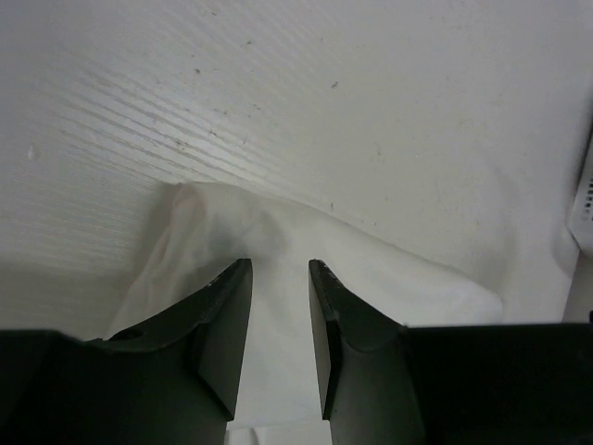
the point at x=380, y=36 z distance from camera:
20.9 cm
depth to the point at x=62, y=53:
11.3 cm
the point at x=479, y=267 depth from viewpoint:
35.9 cm
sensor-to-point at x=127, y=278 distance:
13.7 cm
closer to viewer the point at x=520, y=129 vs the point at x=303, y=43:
The point at x=303, y=43
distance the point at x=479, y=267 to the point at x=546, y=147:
20.5 cm
